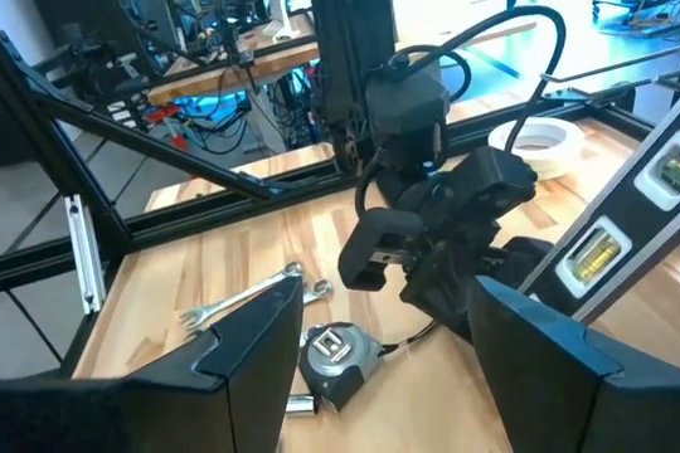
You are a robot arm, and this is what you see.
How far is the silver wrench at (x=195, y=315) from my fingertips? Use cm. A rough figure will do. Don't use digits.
Forty centimetres
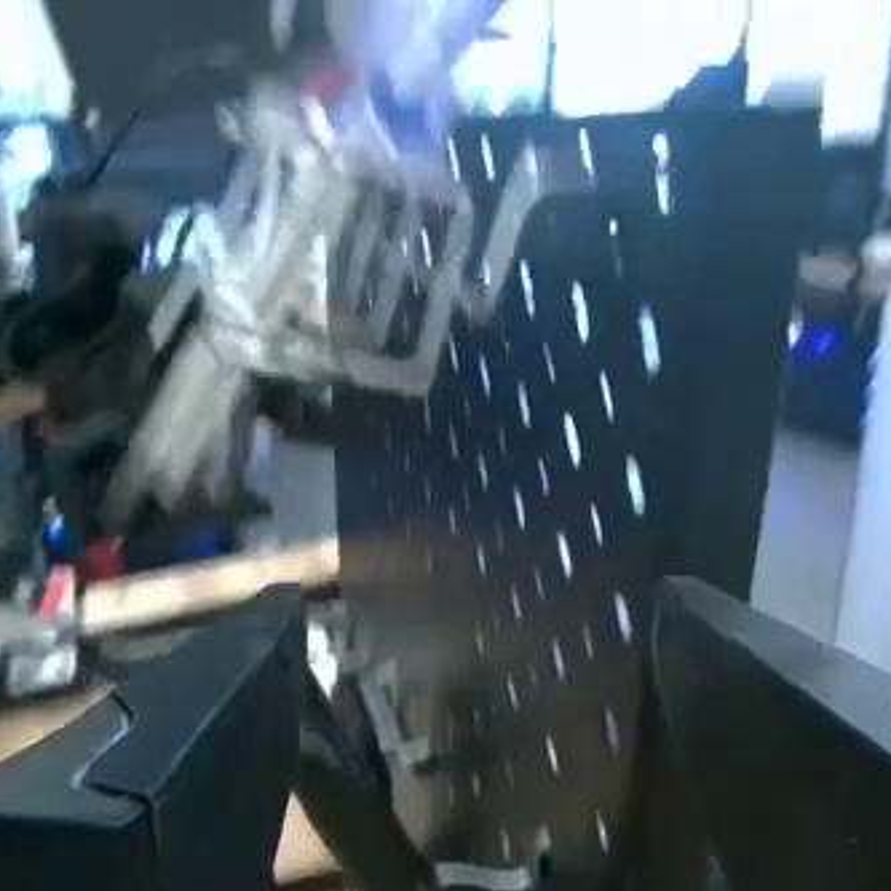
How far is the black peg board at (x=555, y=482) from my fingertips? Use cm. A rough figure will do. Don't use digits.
Twelve centimetres
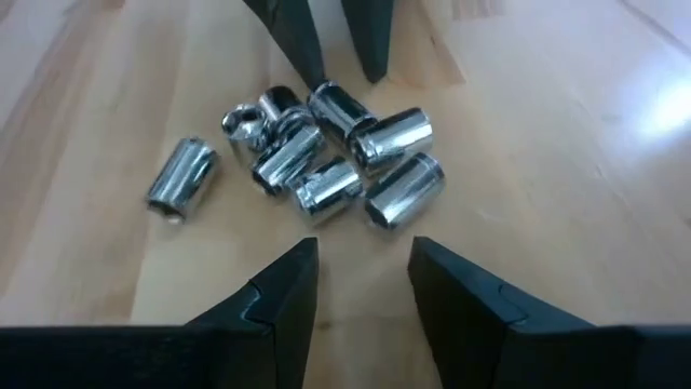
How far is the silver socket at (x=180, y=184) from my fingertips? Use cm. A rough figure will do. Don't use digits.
Seven centimetres
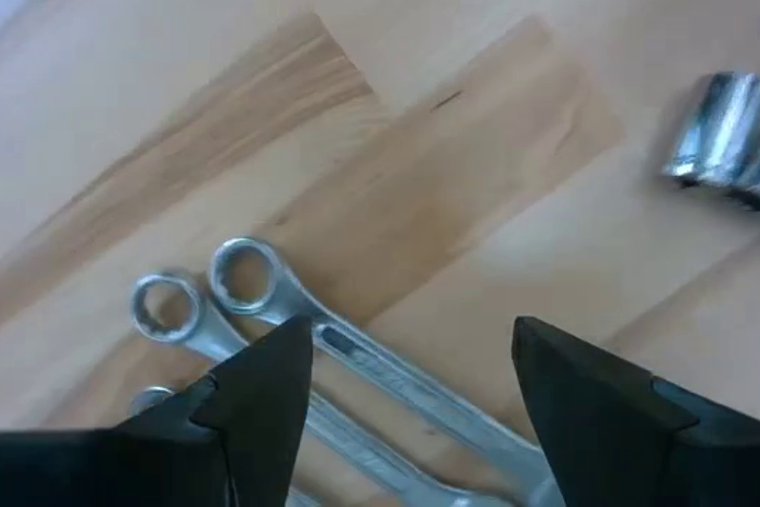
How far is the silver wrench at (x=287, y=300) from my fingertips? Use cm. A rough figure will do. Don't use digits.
Five centimetres
